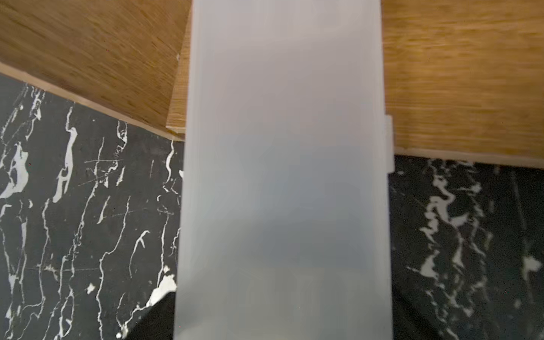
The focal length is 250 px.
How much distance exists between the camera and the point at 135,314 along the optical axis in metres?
0.16

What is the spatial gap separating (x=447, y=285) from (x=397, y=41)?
4.18 inches

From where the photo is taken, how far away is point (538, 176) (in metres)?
0.11

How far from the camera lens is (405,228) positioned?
0.402ft

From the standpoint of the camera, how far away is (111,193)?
183mm

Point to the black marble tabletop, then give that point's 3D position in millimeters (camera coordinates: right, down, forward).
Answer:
(41,242), at (-172, 50, 196)

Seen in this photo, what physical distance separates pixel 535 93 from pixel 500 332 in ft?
0.30

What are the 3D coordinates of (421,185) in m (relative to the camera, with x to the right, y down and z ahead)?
(0.073, 0.007, 0.123)

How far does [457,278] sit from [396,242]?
0.091ft

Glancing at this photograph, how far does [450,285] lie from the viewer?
114mm

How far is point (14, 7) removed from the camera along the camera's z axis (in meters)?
0.08

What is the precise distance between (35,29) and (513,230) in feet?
0.66

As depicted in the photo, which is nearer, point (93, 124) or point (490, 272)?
point (490, 272)

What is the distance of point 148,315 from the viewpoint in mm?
84

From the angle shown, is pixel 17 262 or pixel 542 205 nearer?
pixel 542 205

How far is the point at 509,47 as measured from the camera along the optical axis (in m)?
0.10

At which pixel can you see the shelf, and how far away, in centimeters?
(513, 46), 10.1 centimeters

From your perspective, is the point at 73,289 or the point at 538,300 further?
the point at 73,289

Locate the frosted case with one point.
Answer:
(283, 164)

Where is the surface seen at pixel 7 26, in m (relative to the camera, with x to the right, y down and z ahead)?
(-0.085, -0.043, 0.081)
